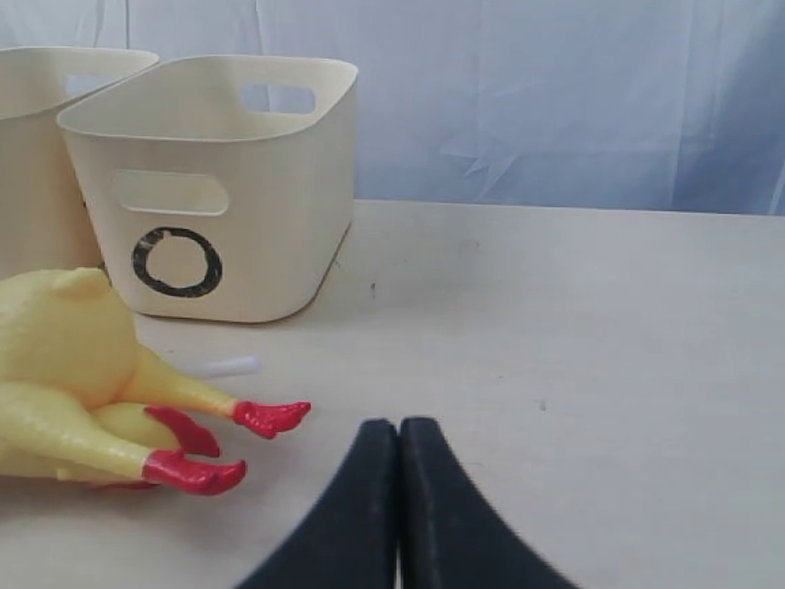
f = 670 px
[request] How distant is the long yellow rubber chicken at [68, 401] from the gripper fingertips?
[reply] 0.247 m
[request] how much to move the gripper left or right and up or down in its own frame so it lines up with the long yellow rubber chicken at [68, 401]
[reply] 0.150 m to the left and 0.087 m down
